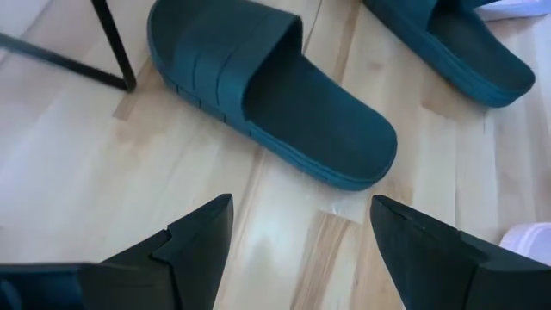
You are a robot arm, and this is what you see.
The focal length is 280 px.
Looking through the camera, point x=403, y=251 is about 8.4 centimetres away.
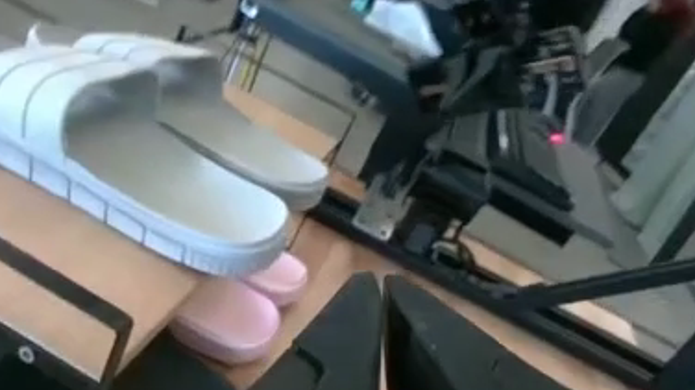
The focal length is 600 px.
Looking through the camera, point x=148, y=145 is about 36.8 centimetres away.
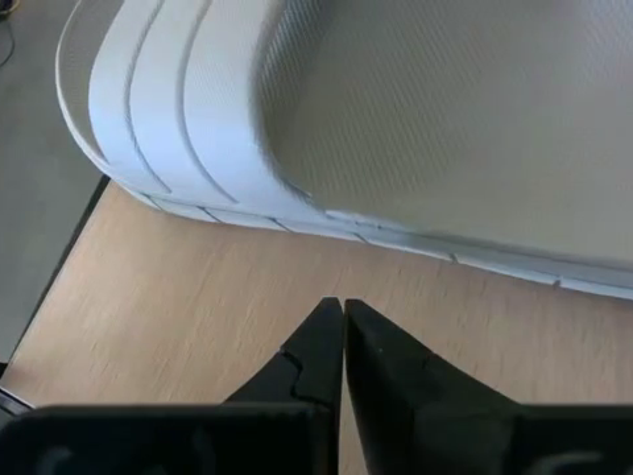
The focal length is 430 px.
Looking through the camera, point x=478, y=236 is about 10.3 centimetres away.
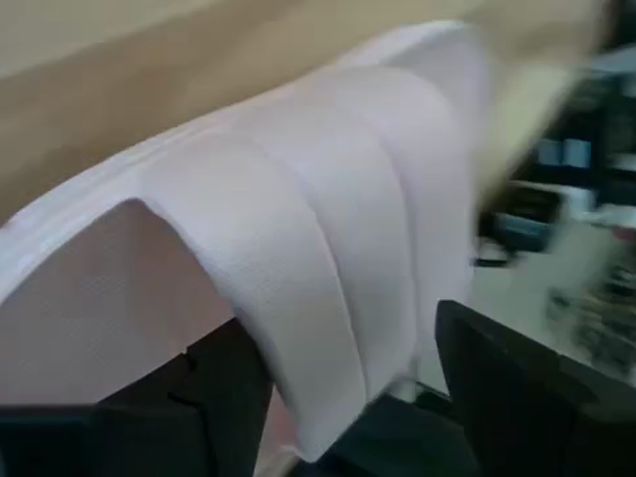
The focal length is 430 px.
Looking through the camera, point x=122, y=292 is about 11.4 centimetres away.
